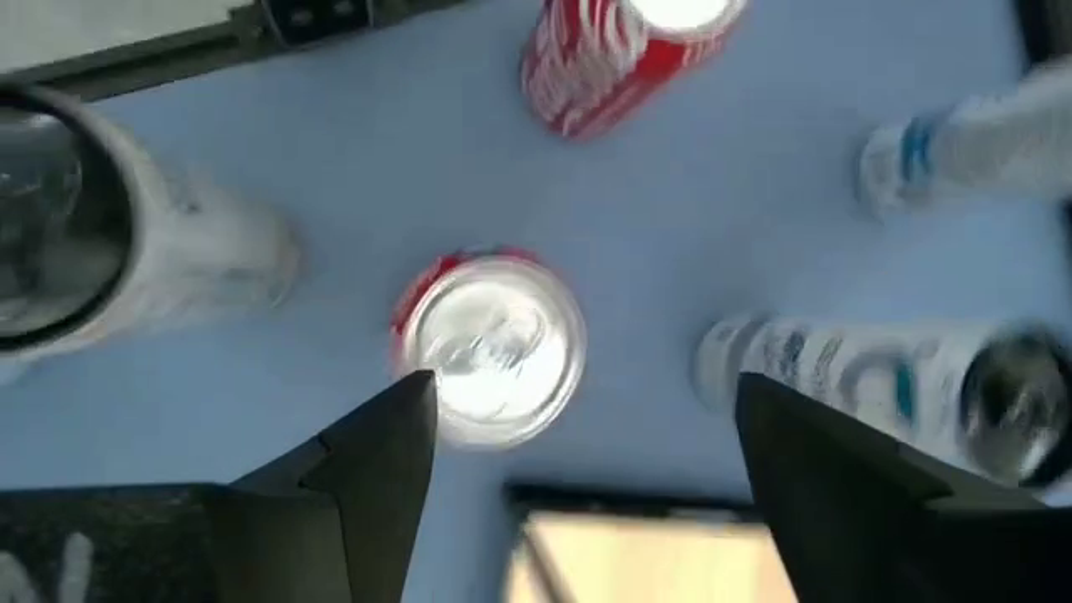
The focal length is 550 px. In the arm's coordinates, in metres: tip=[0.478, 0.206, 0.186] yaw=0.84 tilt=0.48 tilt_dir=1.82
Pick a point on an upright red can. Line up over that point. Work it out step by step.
Upright red can: at (488, 350)
Going straight down, the gripper lands at: (533, 374)
Error right in the picture ≈ -0.013 m
Error up in the picture ≈ 0.007 m
Picture right, in the arm's axes = (cos(yaw), sin(yaw)) = (cos(0.84), sin(0.84)) = (0.667, 0.745)
Picture up, in the arm's axes = (-sin(yaw), cos(yaw)) = (-0.745, 0.667)
Move = error right * picture right + error up * picture up = -0.013 * (0.667, 0.745) + 0.007 * (-0.745, 0.667) = (-0.014, -0.005) m
New position = tip + move = (0.478, 0.206) + (-0.014, -0.005) = (0.464, 0.201) m
Distance to move = sqrt((-0.014)^2 + (-0.005)^2) = 0.015 m
Already lined up (within 0.02 m)? 0.015 < 0.02, so yes
